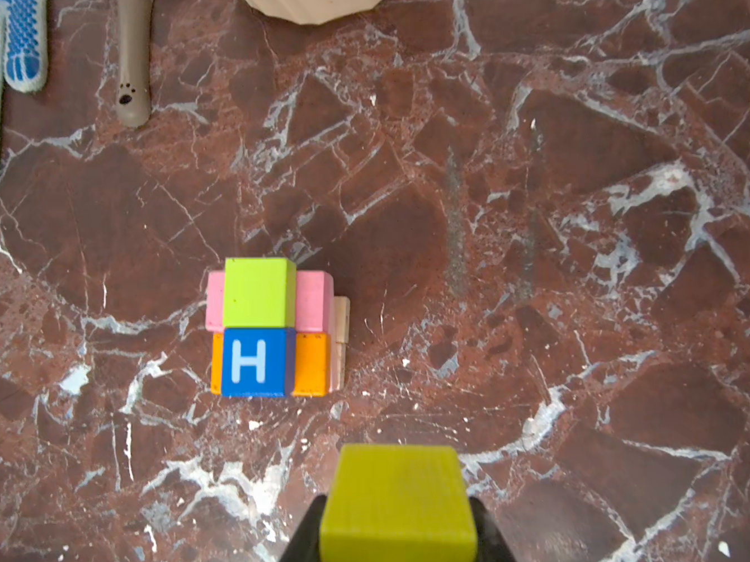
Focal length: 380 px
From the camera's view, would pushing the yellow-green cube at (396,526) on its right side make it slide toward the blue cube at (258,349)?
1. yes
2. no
1. yes
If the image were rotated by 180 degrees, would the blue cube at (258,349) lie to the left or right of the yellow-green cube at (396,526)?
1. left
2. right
2. right
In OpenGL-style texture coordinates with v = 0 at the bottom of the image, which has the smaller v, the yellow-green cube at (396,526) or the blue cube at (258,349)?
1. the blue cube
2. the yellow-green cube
2. the yellow-green cube
